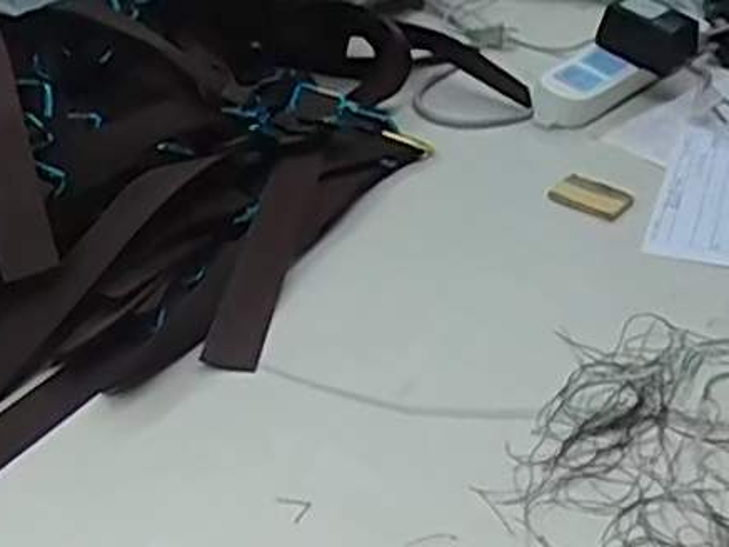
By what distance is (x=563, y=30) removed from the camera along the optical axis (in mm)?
966

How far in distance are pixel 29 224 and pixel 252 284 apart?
14.4 cm

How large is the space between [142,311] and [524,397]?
0.239m

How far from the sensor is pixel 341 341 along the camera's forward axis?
1.941 ft

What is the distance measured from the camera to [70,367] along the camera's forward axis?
564mm

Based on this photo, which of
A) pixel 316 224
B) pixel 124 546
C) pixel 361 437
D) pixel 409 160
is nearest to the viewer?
pixel 124 546

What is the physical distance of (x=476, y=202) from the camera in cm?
70.6

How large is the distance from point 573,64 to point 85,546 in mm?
583

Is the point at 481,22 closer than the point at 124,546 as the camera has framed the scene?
No

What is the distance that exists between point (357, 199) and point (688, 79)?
0.339m

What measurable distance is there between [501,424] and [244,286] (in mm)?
189

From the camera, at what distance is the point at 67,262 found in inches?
22.65

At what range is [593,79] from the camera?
0.825m

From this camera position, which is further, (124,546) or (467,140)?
(467,140)

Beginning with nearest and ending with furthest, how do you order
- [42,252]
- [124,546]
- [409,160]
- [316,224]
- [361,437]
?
[124,546], [361,437], [42,252], [316,224], [409,160]

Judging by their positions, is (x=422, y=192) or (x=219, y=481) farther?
(x=422, y=192)

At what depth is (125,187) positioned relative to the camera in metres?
0.636

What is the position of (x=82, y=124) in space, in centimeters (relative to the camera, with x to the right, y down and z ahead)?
(-19.8, -10.5, 65.5)

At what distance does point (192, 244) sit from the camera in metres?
0.615

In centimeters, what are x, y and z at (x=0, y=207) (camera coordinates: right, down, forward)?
(-22.6, -4.1, 57.8)

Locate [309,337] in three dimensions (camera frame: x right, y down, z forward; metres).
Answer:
(-0.035, 0.040, 0.589)

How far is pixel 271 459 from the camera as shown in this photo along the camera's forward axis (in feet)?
1.646

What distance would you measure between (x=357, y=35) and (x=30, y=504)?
563 mm
